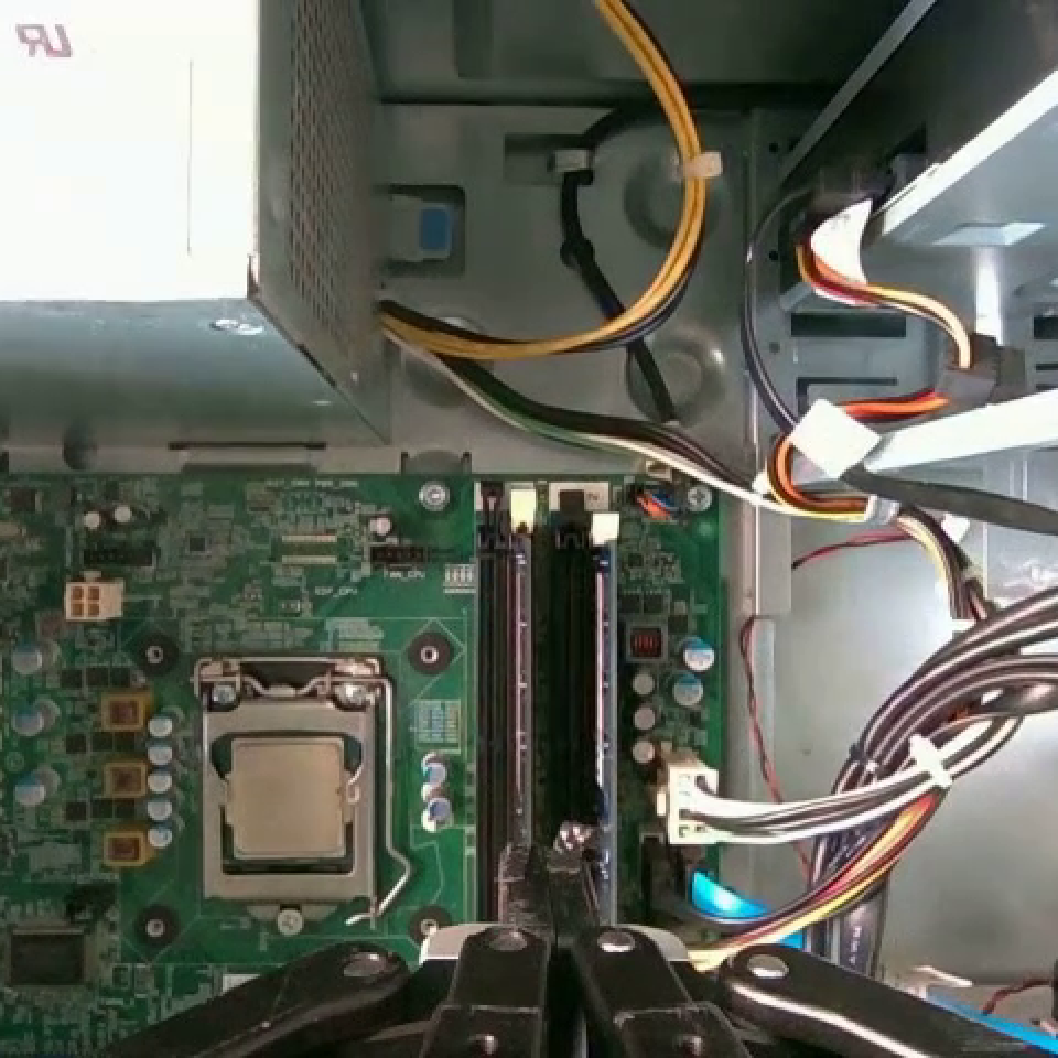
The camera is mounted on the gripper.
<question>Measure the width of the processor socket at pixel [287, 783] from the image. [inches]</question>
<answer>1.8</answer>
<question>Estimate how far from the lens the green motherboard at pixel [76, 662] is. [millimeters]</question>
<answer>239</answer>
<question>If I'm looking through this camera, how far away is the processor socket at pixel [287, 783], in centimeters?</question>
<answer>23.3</answer>
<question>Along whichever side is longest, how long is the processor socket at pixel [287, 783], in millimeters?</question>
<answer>66</answer>
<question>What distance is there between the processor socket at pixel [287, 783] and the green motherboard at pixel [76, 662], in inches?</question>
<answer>2.7</answer>
